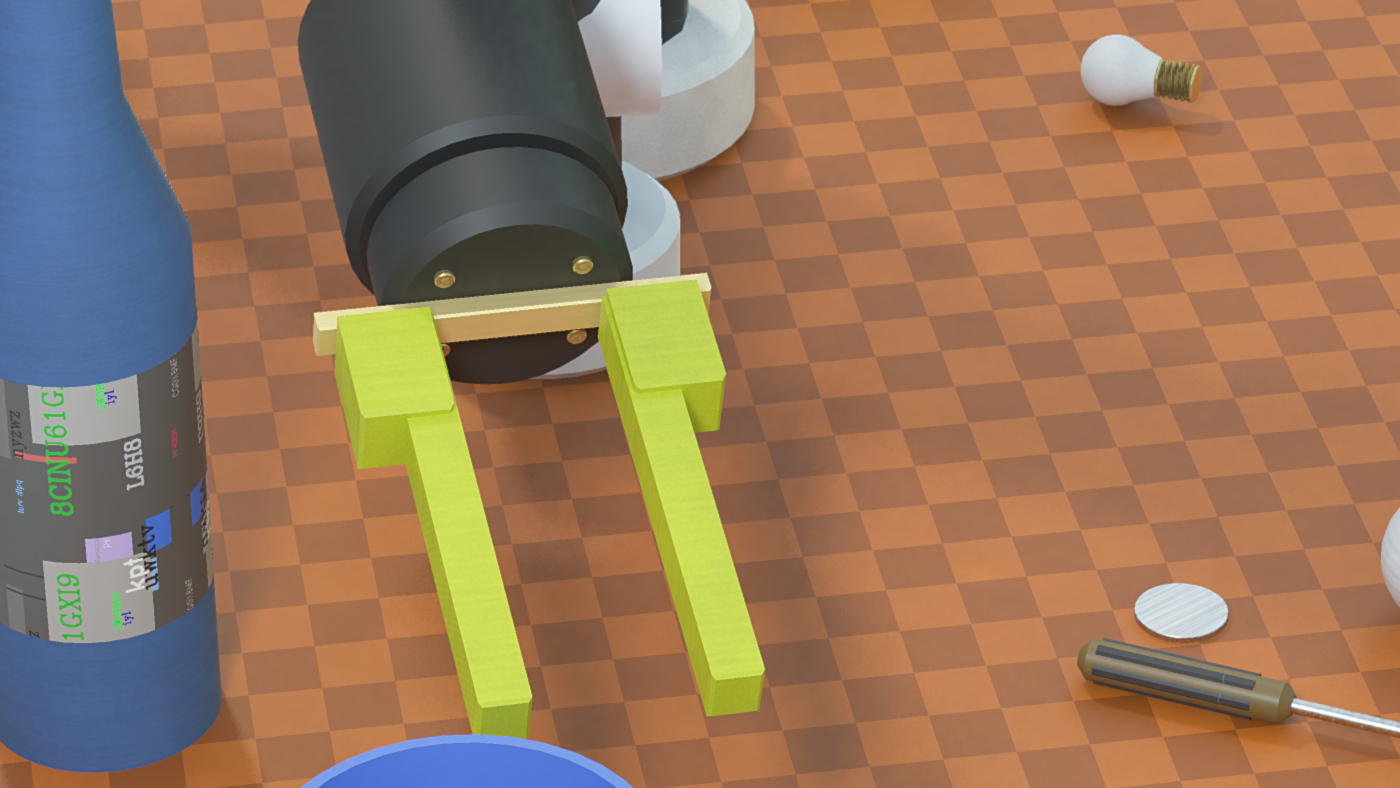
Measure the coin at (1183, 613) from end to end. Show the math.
Real size ≈ 2.5 cm
Endpoints: (1134, 613), (1228, 613)
Apparent size = 1228 − 1134 = 94 px
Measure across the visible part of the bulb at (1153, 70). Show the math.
Real size ≈ 3.6 cm
Endpoints: (1081, 70), (1201, 70)
Apparent size = 1201 − 1081 = 120 px
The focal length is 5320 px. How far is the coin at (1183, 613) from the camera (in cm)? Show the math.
Distance = focal length × real size ÷ apparent size = 5320 × 2.5 ÷ 94 = 141.5 cm
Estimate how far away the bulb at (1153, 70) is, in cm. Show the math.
Distance = focal length × real size ÷ apparent size = 5320 × 3.6 ÷ 120 = 159.6 cm
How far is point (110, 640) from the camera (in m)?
1.316
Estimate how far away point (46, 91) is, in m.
1.247
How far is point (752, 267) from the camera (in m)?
1.541
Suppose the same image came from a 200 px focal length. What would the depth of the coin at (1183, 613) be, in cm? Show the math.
Distance = focal length × real size ÷ apparent size = 200 × 2.5 ÷ 94 = 5.3 cm
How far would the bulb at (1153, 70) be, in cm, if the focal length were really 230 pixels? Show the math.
Distance = focal length × real size ÷ apparent size = 230 × 3.6 ÷ 120 = 6.9 cm
